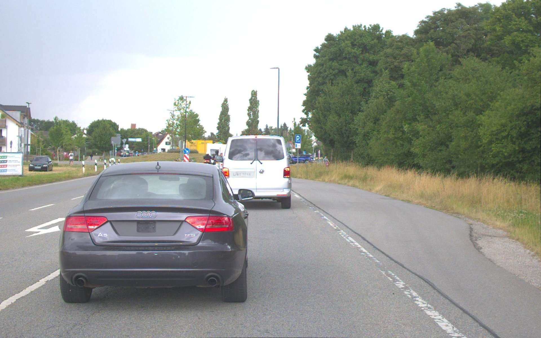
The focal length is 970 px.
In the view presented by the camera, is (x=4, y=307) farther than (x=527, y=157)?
No

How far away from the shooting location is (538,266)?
552 inches

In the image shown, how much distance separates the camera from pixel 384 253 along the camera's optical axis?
1473 centimetres

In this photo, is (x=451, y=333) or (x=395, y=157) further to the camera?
(x=395, y=157)

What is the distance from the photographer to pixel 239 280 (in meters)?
8.71

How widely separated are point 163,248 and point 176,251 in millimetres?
128

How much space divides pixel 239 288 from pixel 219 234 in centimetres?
65

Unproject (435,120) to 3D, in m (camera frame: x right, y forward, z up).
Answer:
(8.86, 51.33, 2.37)

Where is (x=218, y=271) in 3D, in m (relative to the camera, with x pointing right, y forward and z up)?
(-0.45, 8.57, -0.94)

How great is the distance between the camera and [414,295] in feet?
33.9

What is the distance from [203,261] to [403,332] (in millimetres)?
1848

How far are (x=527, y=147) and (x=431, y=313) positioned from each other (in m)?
30.1

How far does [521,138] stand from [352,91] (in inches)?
1412

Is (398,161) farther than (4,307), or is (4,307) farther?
(398,161)

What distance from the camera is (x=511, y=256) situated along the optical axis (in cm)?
1551

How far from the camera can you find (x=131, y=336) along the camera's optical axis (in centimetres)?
799

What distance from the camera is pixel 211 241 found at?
28.4 ft

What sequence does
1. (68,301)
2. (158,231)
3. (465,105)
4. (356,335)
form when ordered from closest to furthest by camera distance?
1. (356,335)
2. (158,231)
3. (68,301)
4. (465,105)

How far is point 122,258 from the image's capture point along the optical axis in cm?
851

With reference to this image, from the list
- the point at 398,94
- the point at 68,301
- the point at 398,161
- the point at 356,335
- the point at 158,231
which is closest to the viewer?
the point at 356,335

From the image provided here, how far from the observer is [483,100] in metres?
43.2

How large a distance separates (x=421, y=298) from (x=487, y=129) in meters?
32.5

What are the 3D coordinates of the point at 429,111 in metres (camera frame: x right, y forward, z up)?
(8.71, 52.37, 2.90)
